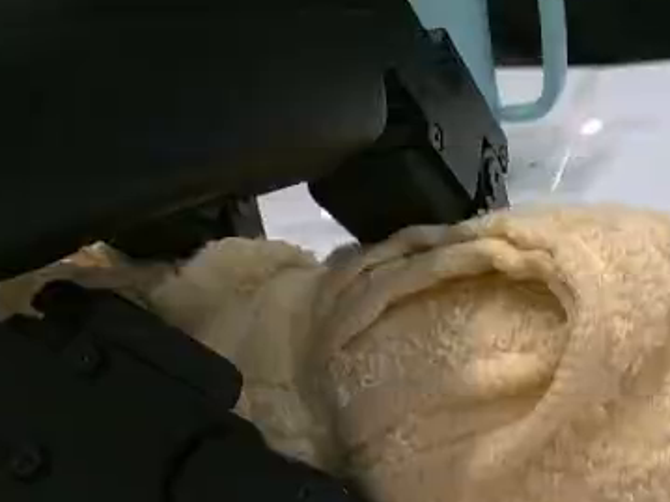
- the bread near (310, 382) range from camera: Not in the image.
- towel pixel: (575, 392)
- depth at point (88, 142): 6.4 cm.
